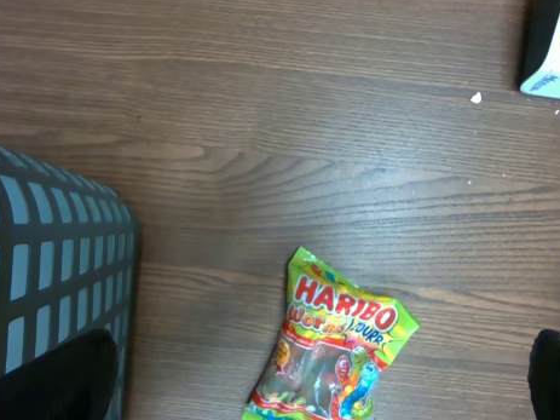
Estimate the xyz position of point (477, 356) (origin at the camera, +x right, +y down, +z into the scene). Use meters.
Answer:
(0.209, 0.155, 0.395)

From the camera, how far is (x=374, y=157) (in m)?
0.40

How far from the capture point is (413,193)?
400mm

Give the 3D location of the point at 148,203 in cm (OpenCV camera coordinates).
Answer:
(-13.4, -0.6, 41.8)

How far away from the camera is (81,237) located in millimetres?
265

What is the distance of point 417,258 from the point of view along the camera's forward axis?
399mm

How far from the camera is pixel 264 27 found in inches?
16.16

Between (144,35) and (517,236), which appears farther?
(144,35)

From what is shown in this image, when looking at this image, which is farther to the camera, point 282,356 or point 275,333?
point 275,333

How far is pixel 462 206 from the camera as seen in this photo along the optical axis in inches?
15.59

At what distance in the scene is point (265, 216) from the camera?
41.0cm

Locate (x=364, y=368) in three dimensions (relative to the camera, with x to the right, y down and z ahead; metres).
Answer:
(0.083, 0.154, 0.374)

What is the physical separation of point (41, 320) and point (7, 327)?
30 mm

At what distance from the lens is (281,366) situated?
37.3 centimetres

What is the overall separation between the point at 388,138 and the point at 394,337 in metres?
0.20

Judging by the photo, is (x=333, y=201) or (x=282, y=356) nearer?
(x=282, y=356)

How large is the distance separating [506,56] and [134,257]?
0.43m

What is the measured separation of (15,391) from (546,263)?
0.46 metres

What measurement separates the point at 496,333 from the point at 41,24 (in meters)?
0.57

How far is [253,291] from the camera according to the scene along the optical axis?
41.0cm

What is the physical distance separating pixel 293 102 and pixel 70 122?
22.9 cm
